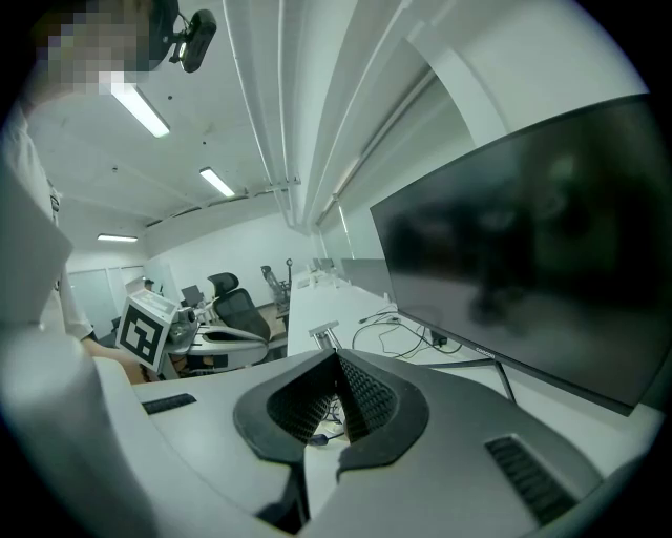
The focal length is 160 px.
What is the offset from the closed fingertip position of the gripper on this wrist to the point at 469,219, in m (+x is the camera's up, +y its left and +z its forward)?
(0.133, -0.215, 0.092)

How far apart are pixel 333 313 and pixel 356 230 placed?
1064 millimetres

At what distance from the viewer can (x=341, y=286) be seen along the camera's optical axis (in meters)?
1.482

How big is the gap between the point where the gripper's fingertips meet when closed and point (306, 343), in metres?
0.649

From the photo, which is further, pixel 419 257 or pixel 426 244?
pixel 419 257

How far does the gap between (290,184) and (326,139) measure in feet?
2.566

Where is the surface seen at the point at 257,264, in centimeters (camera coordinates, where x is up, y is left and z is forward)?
(16.0, 201.4, 381.2)

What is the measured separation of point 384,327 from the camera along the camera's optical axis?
2.071ft

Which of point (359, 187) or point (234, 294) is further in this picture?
point (359, 187)

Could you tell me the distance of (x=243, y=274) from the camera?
3.724 m

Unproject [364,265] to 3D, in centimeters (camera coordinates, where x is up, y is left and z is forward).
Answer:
(3.4, -18.4, 102.1)

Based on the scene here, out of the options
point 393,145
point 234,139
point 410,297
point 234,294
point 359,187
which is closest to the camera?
point 410,297

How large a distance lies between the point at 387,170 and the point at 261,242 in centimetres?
371.0

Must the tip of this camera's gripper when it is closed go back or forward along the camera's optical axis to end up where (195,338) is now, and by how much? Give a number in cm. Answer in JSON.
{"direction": "forward", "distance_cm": 4.9}

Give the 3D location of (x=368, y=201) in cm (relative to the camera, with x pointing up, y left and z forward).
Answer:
(58.6, -26.6, 126.6)

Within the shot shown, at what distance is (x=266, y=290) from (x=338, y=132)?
3780 mm

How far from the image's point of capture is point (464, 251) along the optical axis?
22.7cm

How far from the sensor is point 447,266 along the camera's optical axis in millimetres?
273

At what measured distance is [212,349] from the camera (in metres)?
0.149

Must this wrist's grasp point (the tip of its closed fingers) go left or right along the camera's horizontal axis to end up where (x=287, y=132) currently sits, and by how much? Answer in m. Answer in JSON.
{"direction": "left", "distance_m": 0.343}

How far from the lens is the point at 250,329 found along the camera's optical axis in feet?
3.688

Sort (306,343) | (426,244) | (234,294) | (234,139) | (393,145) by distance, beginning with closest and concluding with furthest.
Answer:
(426,244) → (306,343) → (393,145) → (234,294) → (234,139)

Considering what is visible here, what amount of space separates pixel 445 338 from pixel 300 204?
298.0 centimetres

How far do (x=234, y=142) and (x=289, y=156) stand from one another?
1.844 metres

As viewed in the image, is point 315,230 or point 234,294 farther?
point 315,230

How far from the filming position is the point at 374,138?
852 millimetres

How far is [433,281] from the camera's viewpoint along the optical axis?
322 mm
